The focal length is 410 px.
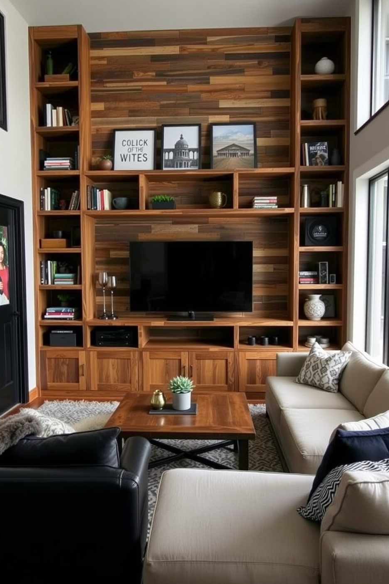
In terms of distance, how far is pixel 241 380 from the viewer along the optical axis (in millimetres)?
4193

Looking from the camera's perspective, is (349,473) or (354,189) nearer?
(349,473)

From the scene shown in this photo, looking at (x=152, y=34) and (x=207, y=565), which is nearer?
(x=207, y=565)

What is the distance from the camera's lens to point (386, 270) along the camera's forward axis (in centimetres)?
356

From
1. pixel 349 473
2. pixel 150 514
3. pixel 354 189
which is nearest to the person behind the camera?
pixel 349 473

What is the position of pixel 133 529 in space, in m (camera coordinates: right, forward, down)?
(-0.21, 1.39, 0.81)

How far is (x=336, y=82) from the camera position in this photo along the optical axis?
418 centimetres

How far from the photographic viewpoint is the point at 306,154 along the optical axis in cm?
422

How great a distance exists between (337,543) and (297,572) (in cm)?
18

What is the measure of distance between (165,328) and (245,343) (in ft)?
3.13

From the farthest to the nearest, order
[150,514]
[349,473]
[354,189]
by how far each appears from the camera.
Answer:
[354,189], [150,514], [349,473]

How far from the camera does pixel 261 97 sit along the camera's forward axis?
4409 millimetres

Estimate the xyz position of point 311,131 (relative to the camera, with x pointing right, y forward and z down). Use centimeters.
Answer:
(127, 437, -174)

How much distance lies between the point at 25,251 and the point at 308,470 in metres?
3.33

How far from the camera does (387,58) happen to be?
137 inches

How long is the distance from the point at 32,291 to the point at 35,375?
895mm

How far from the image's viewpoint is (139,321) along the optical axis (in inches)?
168

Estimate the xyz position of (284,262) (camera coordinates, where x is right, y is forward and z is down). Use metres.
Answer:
(1.02, 4.55, -0.34)

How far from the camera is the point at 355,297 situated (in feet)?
13.2

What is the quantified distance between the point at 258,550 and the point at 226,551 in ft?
0.34

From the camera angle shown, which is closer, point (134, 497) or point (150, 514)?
point (134, 497)

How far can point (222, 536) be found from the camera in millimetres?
1398

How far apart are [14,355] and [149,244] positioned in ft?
5.81
